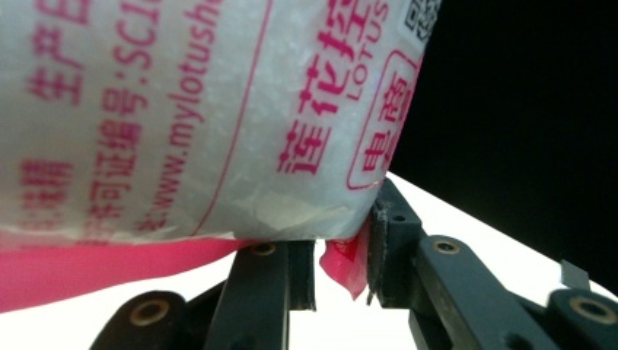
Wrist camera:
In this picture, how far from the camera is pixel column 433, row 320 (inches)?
2.8 inches.
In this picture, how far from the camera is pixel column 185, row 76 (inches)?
1.8 inches.
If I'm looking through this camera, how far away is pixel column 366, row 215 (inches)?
3.3 inches.
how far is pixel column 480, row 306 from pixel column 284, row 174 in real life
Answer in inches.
1.7 inches.
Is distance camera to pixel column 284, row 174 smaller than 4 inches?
Yes.
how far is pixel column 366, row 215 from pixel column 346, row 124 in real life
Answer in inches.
1.2 inches.
